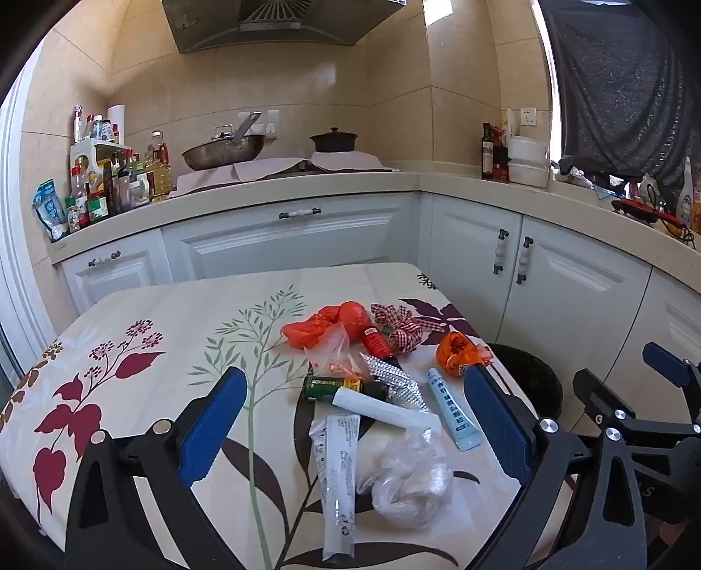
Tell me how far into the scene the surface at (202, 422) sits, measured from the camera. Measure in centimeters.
Approximately 6.8 cm.
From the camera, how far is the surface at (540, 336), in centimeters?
54.5 cm or so.
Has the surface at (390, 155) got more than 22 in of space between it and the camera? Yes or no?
yes
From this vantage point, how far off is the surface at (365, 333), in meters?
That's 0.294 m.
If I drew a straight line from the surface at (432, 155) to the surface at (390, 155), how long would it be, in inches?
It's about 11.9 in.
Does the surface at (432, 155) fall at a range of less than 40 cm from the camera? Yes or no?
no
